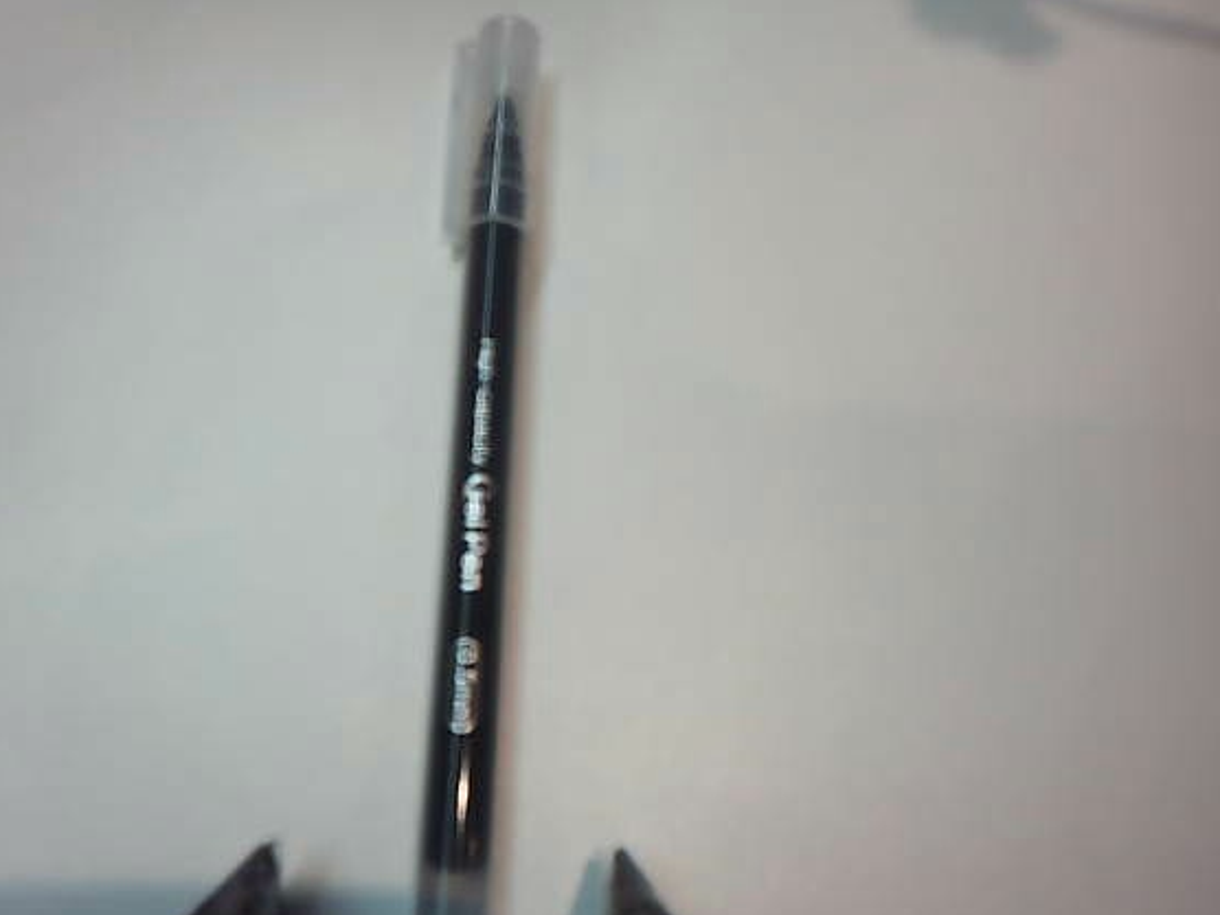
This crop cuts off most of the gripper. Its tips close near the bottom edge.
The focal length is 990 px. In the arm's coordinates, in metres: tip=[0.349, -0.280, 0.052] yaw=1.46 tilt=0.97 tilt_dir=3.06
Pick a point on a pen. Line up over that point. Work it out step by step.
Pen: pixel (479, 490)
Going straight down, the gripper lands at: (452, 898)
Offset right in the image ≈ 0.001 m
Offset up in the image ≈ 0.046 m
Image right, in the arm's axes = (cos(yaw), sin(yaw)) = (cos(1.46), sin(1.46)) = (0.111, 0.994)
Image up, in the arm's axes = (-sin(yaw), cos(yaw)) = (-0.994, 0.111)
Move = offset right * image right + offset up * image up = 0.001 * (0.111, 0.994) + 0.046 * (-0.994, 0.111) = (-0.046, 0.006) m
Goal = tip + move = (0.349, -0.280) + (-0.046, 0.006) = (0.303, -0.274) m
Length of the move = sqrt((-0.046)^2 + 0.006^2) = 0.046 m
Lined up already (within 0.02 m)? 0.046 >= 0.02, so no
